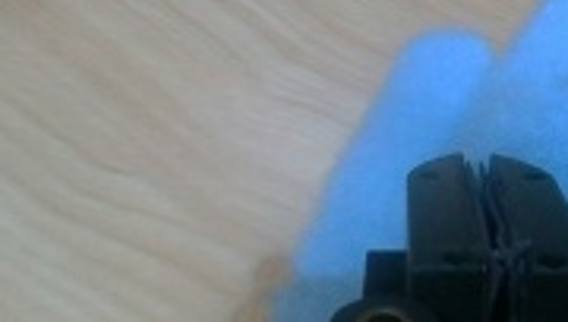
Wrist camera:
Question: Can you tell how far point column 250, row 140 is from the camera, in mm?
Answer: Around 219 mm.

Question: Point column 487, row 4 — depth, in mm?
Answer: Maybe 234 mm.

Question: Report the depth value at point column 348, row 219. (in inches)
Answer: Looks like 8 in.

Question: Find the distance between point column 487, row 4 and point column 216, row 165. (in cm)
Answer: They're about 11 cm apart.

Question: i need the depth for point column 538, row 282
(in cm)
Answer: It's about 7 cm away.

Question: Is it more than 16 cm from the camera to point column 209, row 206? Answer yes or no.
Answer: yes

